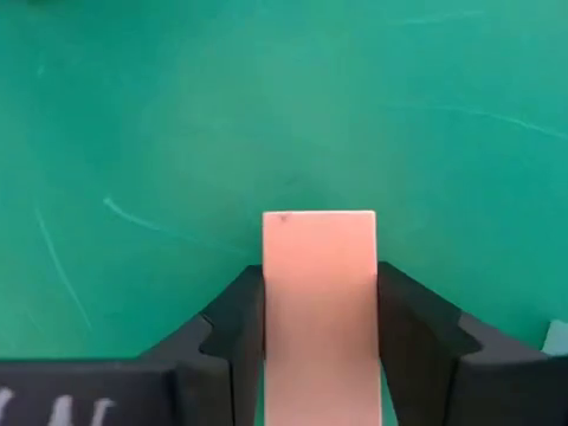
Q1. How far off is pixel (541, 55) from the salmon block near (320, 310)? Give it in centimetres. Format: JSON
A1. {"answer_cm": 9.6}

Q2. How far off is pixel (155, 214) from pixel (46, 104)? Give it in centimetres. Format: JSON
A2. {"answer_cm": 4.7}

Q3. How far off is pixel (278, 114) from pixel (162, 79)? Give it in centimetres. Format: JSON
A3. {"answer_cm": 3.6}

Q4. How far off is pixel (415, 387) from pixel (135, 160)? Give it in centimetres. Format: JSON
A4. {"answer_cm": 9.1}

